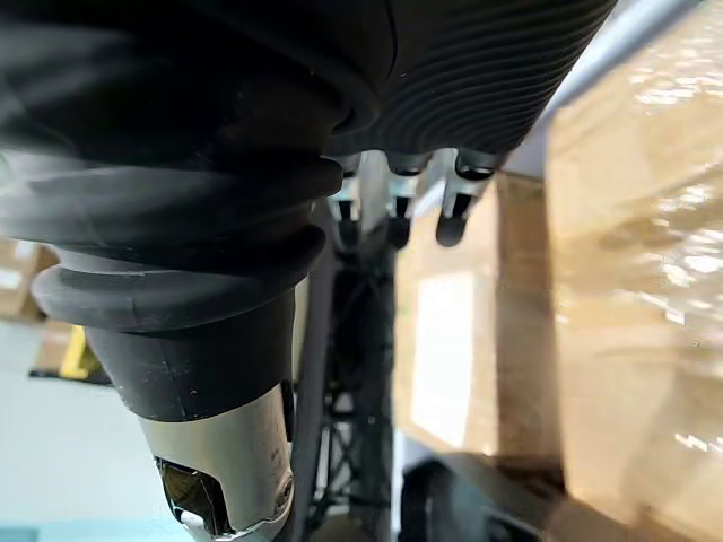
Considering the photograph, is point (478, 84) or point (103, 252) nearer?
point (103, 252)

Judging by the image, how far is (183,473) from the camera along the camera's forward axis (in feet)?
0.252

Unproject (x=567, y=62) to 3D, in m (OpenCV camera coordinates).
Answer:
(0.050, -0.051, 0.077)

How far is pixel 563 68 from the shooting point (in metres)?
0.079

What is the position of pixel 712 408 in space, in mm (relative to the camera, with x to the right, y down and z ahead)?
(166, 56, 152)

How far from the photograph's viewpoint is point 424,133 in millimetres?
97

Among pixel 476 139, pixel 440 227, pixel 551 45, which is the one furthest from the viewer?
pixel 440 227

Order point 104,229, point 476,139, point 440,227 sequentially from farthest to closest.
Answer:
1. point 440,227
2. point 476,139
3. point 104,229

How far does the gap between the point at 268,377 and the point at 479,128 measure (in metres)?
0.088

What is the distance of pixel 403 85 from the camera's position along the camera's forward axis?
0.249ft

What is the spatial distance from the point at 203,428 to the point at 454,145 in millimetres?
101

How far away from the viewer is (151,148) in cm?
4.5

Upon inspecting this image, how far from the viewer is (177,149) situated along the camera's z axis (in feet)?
0.149

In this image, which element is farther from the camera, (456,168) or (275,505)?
(456,168)

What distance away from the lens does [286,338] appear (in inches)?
3.10

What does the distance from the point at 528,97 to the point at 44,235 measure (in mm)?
106

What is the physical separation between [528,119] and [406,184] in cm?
6.6

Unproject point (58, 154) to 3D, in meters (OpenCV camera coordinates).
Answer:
(-0.040, -0.018, 0.045)

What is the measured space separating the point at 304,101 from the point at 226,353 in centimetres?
4.8

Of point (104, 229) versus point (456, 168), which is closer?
point (104, 229)

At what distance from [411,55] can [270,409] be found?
0.270ft

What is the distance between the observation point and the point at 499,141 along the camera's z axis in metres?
0.104

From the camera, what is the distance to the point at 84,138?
4.3 cm
